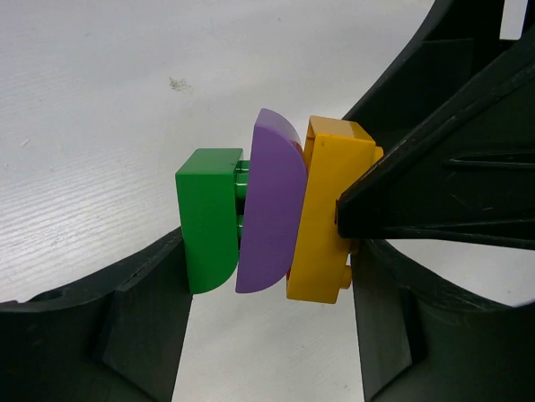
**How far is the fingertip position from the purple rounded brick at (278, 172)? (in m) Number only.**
0.045

